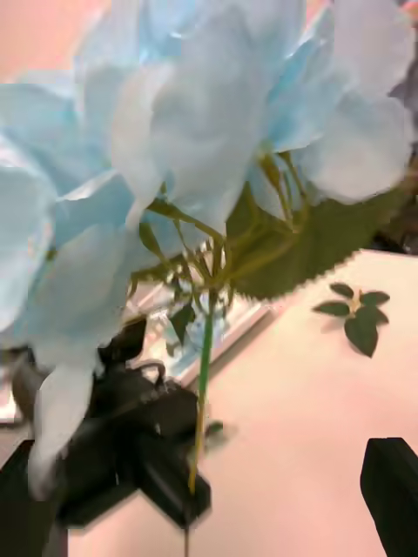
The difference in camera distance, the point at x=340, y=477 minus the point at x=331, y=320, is -19.8 cm.
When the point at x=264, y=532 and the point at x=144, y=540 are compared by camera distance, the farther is the point at x=144, y=540.
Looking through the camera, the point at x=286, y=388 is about 51.9 cm away.
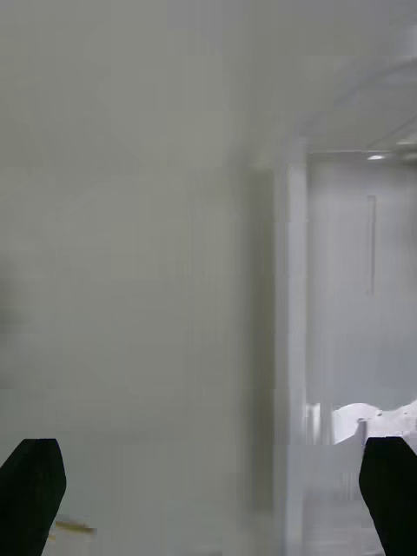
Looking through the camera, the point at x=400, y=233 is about 25.7 cm away.
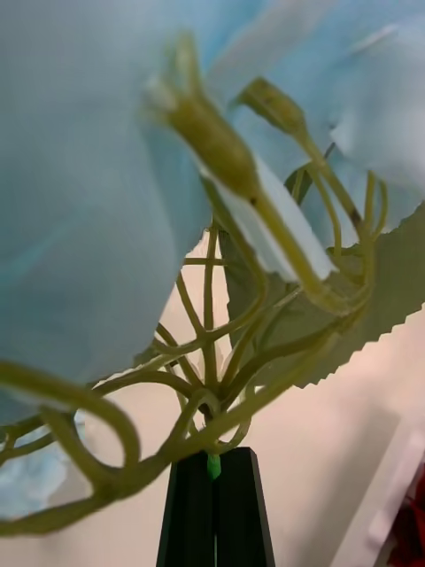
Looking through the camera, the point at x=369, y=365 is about 29.9 cm away.
